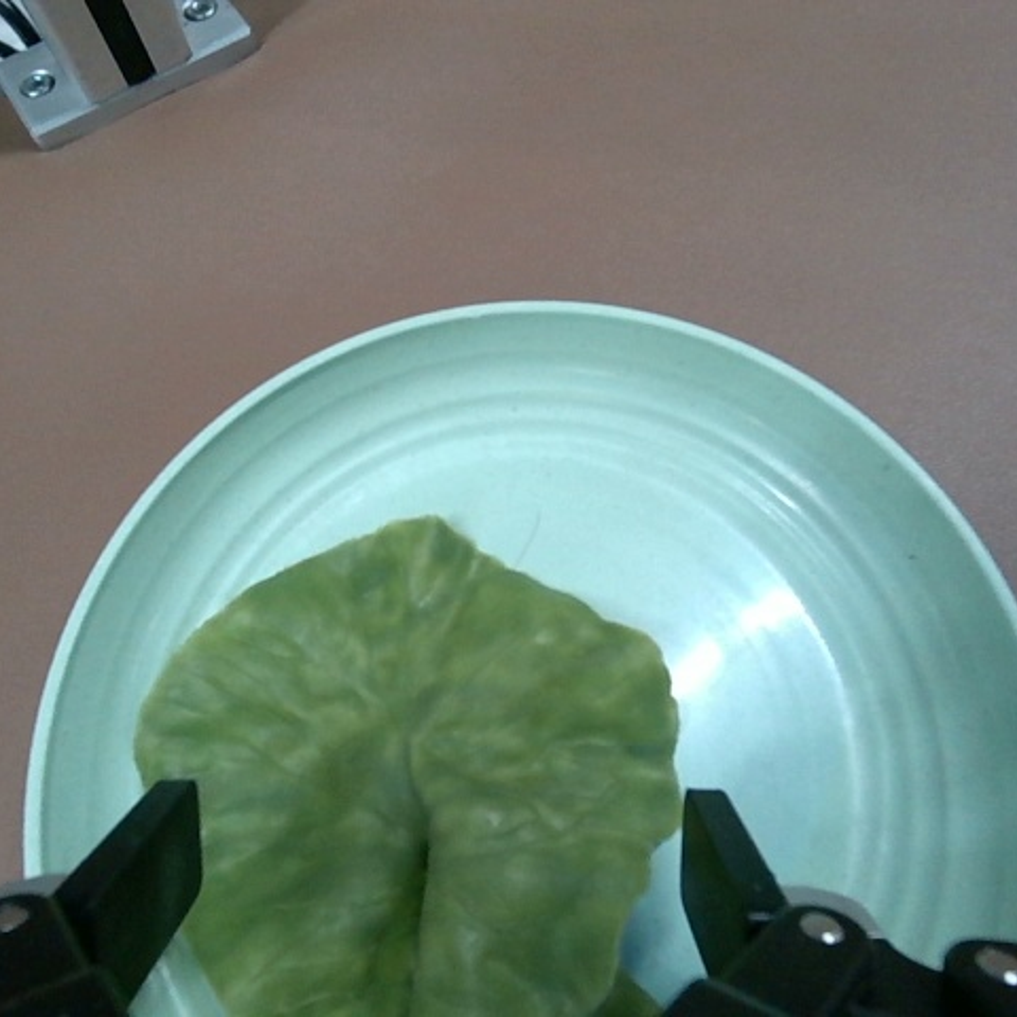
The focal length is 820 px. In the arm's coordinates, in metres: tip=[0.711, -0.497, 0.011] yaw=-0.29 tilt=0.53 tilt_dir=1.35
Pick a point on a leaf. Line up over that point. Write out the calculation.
Leaf: pixel (424, 784)
Going straight down, the gripper lands at: (442, 828)
Gap right in the image ≈ -0.004 m
Gap up in the image ≈ 0.008 m
Image right, in the arm's axes = (cos(yaw), sin(yaw)) = (cos(-0.29), sin(-0.29)) = (0.958, -0.286)
Image up, in the arm's axes = (-sin(yaw), cos(yaw)) = (0.286, 0.958)
Move = gap right × image right + gap up × image up = -0.004 × (0.958, -0.286) + 0.008 × (0.286, 0.958) = (-0.002, 0.009) m
Target = tip + move = (0.711, -0.497) + (-0.002, 0.009) = (0.709, -0.488) m
Length of the move = √((-0.002)² + 0.009²) = 0.009 m
Lined up before the move (within 0.02 m)? 0.009 < 0.02, so yes
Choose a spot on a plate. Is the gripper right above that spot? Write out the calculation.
Plate: pixel (869, 575)
Going straight down, the gripper lands at: (442, 828)
Gap right in the image ≈ 0.094 m
Gap up in the image ≈ 0.050 m
Image right, in the arm's axes = (cos(yaw), sin(yaw)) = (cos(-0.29), sin(-0.29)) = (0.958, -0.286)
Image up, in the arm's axes = (-sin(yaw), cos(yaw)) = (0.286, 0.958)
Move = gap right × image right + gap up × image up = 0.094 × (0.958, -0.286) + 0.050 × (0.286, 0.958) = (0.104, 0.021) m
Target = tip + move = (0.711, -0.497) + (0.104, 0.021) = (0.815, -0.476) m
Length of the move = √(0.104² + 0.021²) = 0.106 m
Lined up (within 0.02 m)? 0.106 ≥ 0.02, so no
